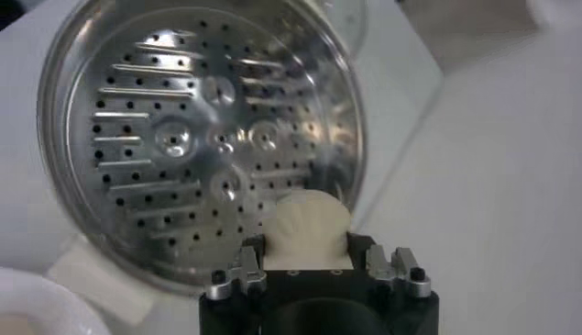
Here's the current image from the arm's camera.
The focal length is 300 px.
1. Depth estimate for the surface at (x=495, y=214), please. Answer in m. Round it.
Approx. 0.43 meters.
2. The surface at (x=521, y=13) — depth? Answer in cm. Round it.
Approx. 72 centimeters.
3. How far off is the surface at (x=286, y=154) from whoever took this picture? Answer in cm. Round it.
Approx. 37 centimeters.
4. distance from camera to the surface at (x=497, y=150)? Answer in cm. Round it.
Approx. 50 centimeters.
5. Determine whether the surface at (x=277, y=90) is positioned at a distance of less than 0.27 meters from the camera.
No.
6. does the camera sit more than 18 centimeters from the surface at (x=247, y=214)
Yes.
